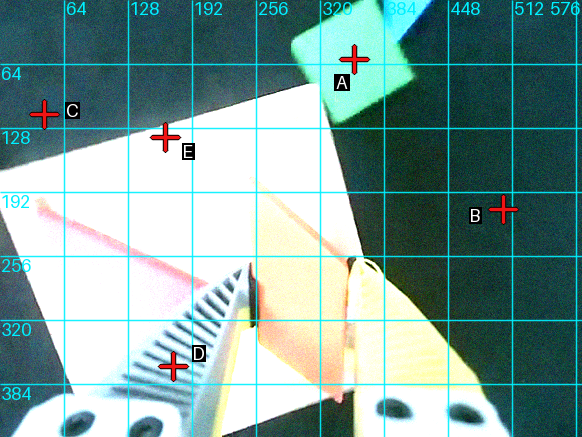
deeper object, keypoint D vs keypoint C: Keypoint C
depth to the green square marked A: 15.8 cm
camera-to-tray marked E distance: 15.2 cm
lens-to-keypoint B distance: 18.1 cm
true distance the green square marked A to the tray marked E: 7.7 cm
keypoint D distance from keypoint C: 11.5 cm
